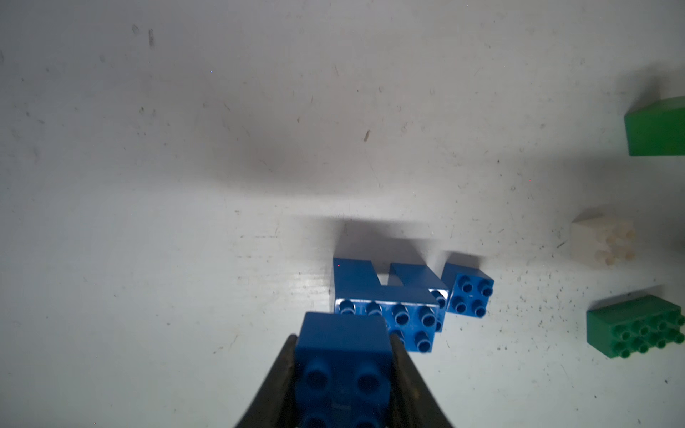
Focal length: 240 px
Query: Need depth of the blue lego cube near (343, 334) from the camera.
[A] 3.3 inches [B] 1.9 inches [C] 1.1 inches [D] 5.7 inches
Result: [A] 3.3 inches
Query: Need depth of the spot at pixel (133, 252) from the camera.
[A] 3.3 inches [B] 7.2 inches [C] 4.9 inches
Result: [B] 7.2 inches
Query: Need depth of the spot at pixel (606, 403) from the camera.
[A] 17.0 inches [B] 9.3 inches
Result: [B] 9.3 inches
